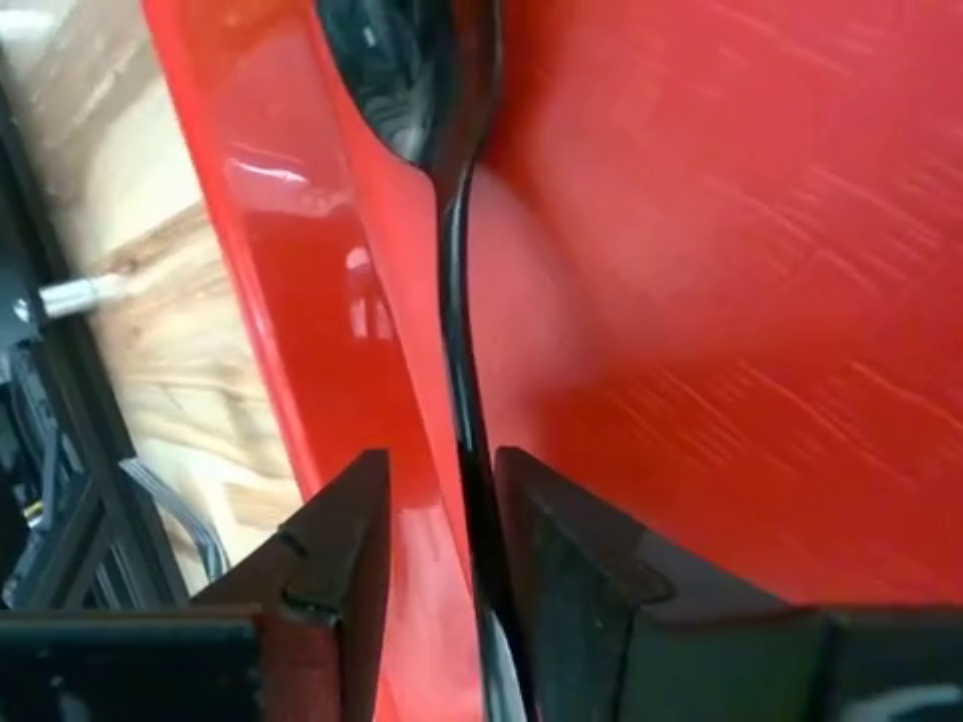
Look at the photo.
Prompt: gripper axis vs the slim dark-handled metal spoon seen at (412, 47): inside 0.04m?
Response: no

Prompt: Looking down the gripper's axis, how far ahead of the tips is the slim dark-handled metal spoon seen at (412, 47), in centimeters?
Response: Roughly 1.1cm.

